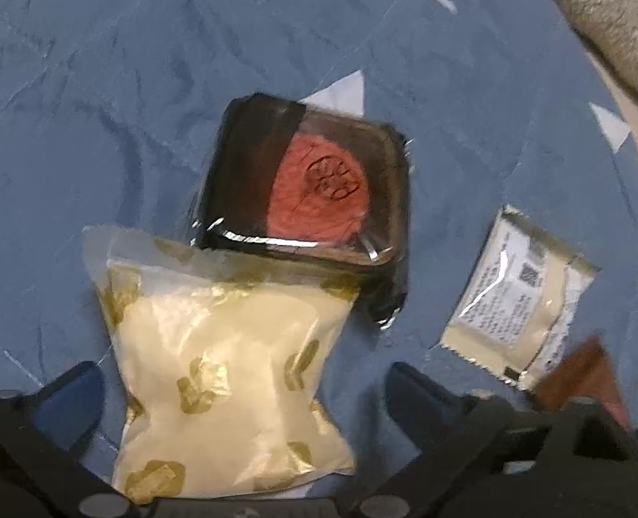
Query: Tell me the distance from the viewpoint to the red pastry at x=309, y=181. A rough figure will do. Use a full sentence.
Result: Relative to the camera, the red pastry at x=309, y=181 sits at a depth of 6 in.
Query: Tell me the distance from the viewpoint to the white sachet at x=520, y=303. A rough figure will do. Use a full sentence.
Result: Relative to the camera, the white sachet at x=520, y=303 sits at a depth of 7 in.
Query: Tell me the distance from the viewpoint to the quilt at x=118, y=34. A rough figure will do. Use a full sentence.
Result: Relative to the camera, the quilt at x=118, y=34 sits at a depth of 7 in.
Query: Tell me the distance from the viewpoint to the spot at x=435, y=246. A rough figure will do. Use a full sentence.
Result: Relative to the camera, the spot at x=435, y=246 sits at a depth of 8 in.
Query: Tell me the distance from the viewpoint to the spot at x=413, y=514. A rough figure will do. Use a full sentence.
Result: Relative to the camera, the spot at x=413, y=514 sits at a depth of 2 in.
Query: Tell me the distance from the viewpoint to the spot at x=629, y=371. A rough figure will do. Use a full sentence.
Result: Relative to the camera, the spot at x=629, y=371 sits at a depth of 8 in.
